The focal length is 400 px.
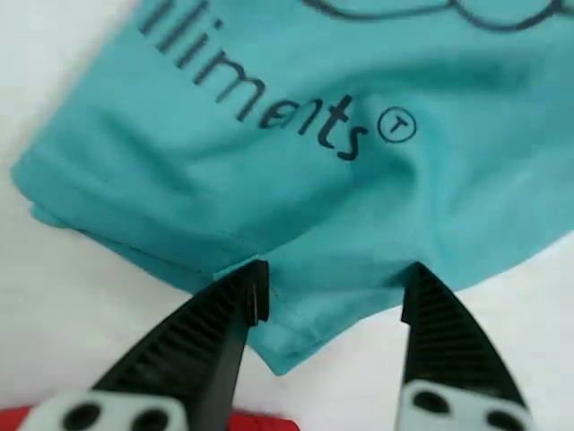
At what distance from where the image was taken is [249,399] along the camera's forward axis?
0.19 m

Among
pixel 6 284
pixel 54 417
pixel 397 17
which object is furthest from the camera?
pixel 6 284

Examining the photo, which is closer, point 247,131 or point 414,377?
point 414,377

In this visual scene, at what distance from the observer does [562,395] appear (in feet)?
0.68

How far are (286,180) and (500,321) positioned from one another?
0.394 feet

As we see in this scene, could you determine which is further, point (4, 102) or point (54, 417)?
point (4, 102)

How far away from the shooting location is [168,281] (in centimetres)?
15.3

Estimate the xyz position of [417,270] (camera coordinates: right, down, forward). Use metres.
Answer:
(0.039, 0.016, 0.121)

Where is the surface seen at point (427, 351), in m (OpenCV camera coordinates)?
(0.031, 0.030, 0.090)

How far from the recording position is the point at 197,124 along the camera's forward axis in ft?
0.42

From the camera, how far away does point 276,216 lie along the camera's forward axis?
138 millimetres

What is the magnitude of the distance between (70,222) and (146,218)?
2.6cm

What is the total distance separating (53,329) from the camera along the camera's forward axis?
6.53 inches

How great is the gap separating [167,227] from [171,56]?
0.180 ft

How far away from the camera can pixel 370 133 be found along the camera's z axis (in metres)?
0.13

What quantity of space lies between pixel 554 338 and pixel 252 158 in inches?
6.44

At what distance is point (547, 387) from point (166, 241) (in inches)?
7.80

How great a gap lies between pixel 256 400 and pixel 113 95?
0.15 metres

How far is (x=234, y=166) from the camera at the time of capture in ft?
0.43

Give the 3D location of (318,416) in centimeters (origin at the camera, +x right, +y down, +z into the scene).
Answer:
(1.6, 9.9, 20.2)

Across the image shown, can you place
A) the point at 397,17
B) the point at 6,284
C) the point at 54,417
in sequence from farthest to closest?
1. the point at 6,284
2. the point at 397,17
3. the point at 54,417

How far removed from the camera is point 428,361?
87mm

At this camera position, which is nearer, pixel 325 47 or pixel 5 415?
pixel 325 47
